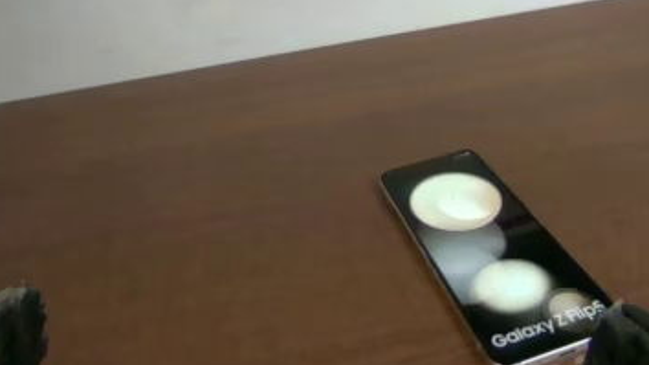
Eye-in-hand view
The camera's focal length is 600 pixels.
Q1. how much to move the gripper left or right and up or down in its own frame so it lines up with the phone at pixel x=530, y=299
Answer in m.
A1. 0.102 m right and 0.141 m down

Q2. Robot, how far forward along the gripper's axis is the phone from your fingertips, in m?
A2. 0.159 m

